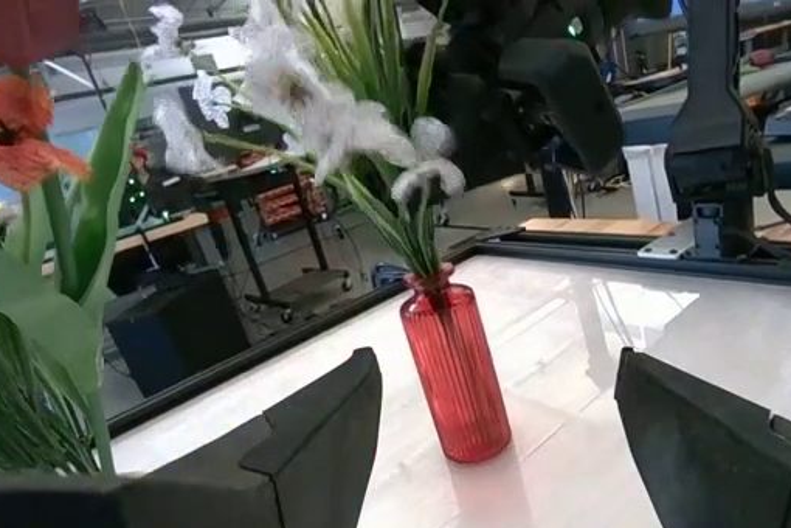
depth to the red ribbed vase near (439, 312) (centimeters): 31.7
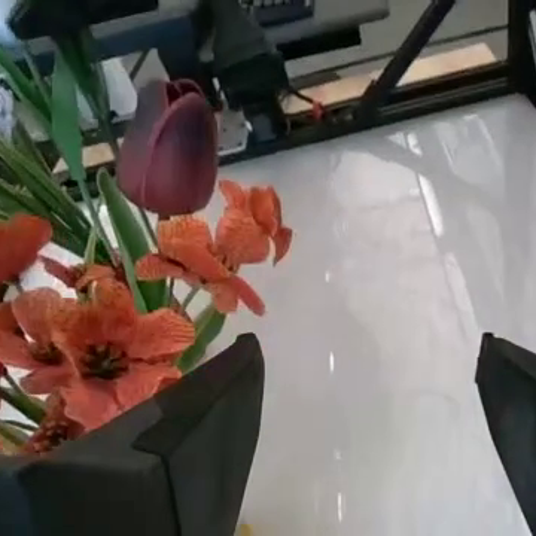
depth to the dark red tulip near (180, 140) (centimeters): 15.1
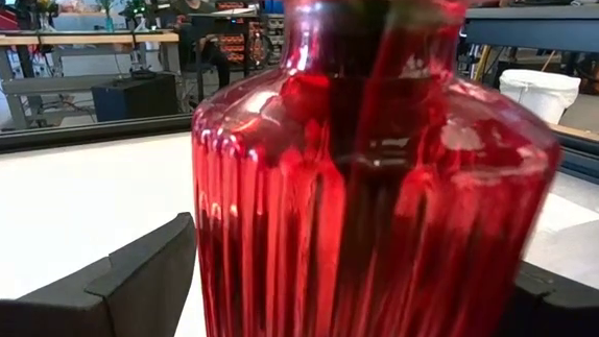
depth to the red vase near (375, 166) (centimeters): 5.0
